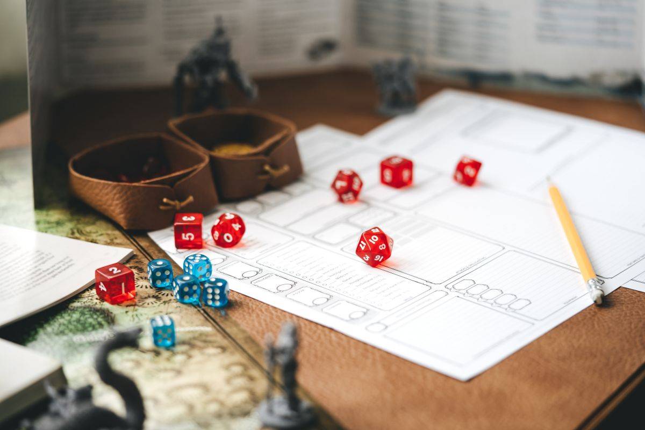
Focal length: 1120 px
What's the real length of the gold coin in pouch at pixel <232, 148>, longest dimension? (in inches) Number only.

1.1

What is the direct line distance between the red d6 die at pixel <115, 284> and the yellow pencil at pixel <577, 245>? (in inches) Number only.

10.2

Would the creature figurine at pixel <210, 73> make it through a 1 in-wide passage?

No.

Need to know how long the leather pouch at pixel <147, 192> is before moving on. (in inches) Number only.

3.4

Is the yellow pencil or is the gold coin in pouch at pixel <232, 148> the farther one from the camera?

gold coin in pouch

